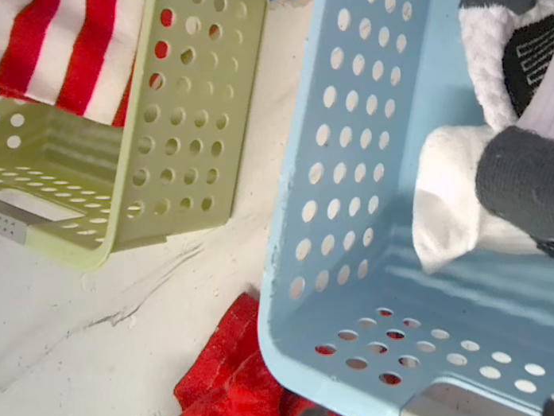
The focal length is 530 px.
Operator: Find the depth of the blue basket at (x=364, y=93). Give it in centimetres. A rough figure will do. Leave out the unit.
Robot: 23
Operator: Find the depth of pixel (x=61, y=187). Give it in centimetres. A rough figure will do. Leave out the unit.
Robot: 41
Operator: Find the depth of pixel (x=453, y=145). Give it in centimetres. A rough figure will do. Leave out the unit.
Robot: 22
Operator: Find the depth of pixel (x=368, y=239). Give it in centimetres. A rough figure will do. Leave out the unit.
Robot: 26
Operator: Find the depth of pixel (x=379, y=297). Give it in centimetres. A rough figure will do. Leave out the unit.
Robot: 27
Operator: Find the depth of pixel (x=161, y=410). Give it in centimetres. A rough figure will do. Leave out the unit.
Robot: 39
